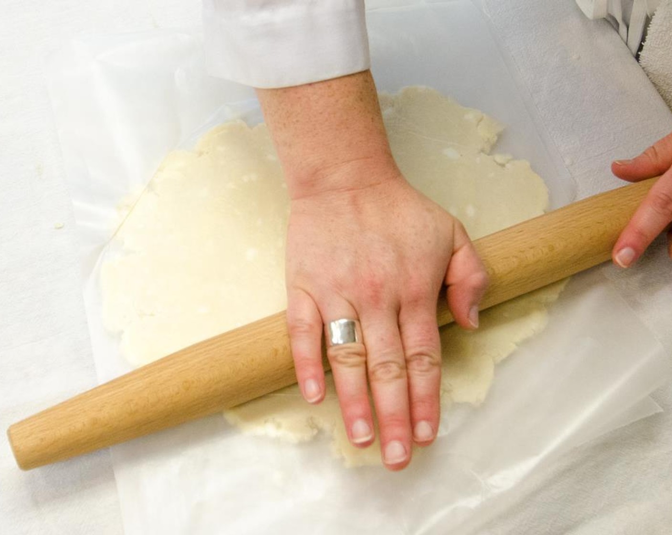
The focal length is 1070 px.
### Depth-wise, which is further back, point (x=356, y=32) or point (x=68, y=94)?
point (x=68, y=94)

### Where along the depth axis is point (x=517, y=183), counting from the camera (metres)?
approximately 0.664 meters

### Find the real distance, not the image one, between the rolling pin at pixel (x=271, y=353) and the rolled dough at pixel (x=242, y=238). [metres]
approximately 0.098 meters

